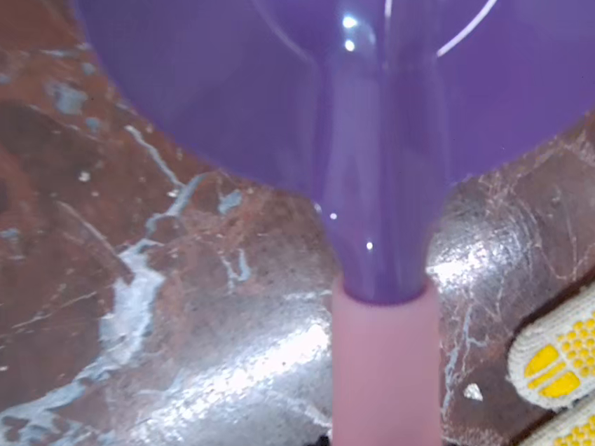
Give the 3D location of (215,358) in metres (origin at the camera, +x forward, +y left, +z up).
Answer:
(0.162, 0.024, -0.040)

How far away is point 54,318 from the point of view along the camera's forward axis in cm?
16.1

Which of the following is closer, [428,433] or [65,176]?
[428,433]

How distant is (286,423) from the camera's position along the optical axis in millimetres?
169

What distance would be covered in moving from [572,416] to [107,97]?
0.17 m

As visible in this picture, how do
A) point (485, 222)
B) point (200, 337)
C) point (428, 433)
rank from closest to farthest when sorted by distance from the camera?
1. point (428, 433)
2. point (485, 222)
3. point (200, 337)

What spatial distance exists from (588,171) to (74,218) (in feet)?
0.50

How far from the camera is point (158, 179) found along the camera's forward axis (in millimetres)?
143

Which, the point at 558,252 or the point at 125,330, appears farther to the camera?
the point at 125,330

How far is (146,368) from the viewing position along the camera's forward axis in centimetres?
16.5

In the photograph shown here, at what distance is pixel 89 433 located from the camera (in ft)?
0.57

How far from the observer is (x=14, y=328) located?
16.3 centimetres

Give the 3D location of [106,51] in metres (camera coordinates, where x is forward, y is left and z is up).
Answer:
(0.130, 0.047, 0.041)

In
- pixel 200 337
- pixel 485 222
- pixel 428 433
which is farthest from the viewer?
pixel 200 337

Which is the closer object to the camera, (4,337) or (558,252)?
(558,252)

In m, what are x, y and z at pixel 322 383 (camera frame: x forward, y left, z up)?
(0.163, -0.010, -0.050)

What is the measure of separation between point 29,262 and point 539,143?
0.496ft

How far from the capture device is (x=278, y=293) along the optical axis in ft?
0.50

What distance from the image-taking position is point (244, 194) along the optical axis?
14.3 cm

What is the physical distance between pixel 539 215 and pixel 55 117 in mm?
141

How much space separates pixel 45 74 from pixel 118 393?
94mm

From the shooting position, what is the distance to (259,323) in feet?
0.51

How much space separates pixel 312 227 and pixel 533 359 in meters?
0.08
